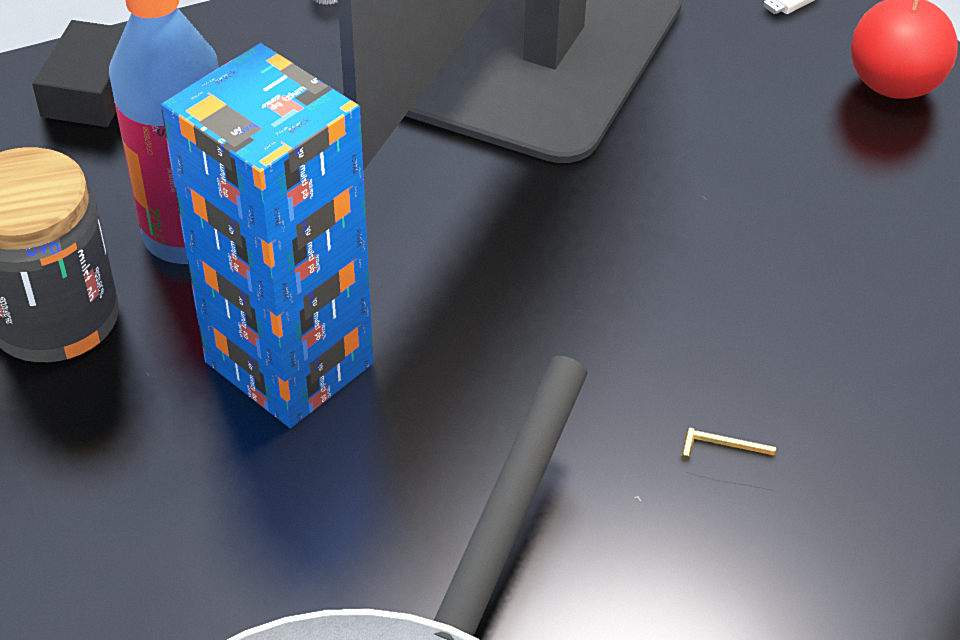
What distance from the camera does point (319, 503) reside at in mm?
902

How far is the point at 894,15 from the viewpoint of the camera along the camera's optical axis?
3.618 feet

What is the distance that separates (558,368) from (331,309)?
5.24 inches

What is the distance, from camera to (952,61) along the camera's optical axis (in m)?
1.11

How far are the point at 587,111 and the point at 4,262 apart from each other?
0.42 m

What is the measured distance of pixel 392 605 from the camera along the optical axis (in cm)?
85.8

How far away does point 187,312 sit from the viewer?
997 mm

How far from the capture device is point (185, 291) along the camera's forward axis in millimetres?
1009

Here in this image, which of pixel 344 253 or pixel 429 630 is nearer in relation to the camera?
pixel 429 630

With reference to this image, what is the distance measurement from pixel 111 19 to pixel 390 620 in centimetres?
181.6

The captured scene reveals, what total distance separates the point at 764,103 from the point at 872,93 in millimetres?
80

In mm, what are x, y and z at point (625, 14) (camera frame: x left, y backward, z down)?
(-108, -1189, -226)

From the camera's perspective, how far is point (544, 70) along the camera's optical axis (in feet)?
3.75

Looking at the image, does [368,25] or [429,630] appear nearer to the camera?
[429,630]

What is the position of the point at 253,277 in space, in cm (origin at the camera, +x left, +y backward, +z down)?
(12.1, -85.7, -2.3)

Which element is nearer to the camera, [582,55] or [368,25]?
[368,25]

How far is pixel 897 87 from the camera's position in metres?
1.11
